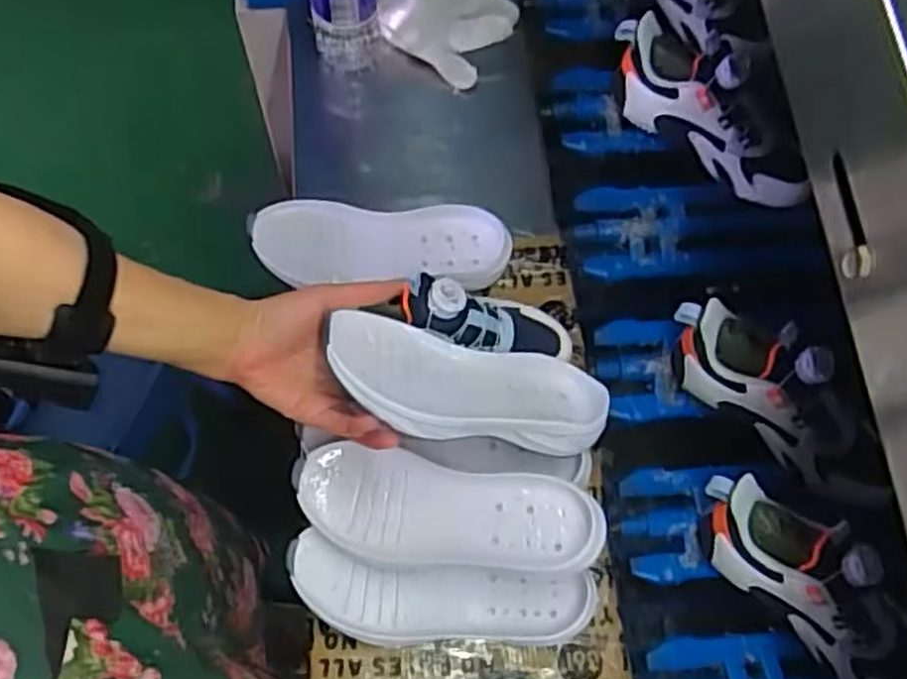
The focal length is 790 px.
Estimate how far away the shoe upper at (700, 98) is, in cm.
72.3
